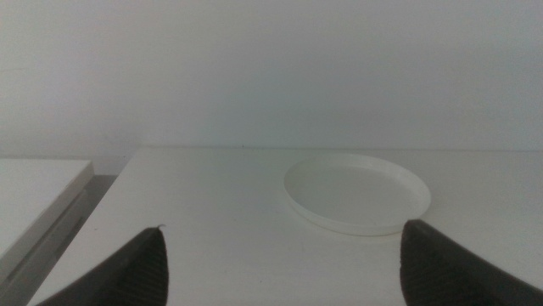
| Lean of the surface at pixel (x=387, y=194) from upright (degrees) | 90° |
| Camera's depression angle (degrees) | 25° |
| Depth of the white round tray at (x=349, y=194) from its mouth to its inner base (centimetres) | 1.5 centimetres |
